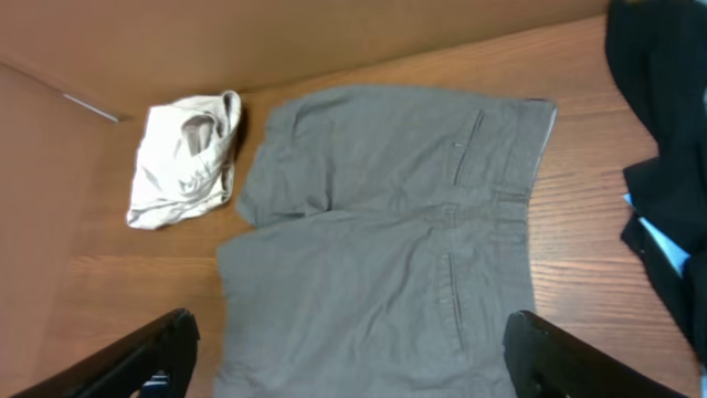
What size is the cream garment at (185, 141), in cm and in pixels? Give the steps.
Real size ≈ 28.4 cm
Opposite edges: (177, 221), (191, 96)
Size in the image = √((191 − 177)² + (221 − 96)²) = 126 px
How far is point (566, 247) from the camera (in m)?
0.470
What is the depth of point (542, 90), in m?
0.547
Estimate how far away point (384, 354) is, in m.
0.516
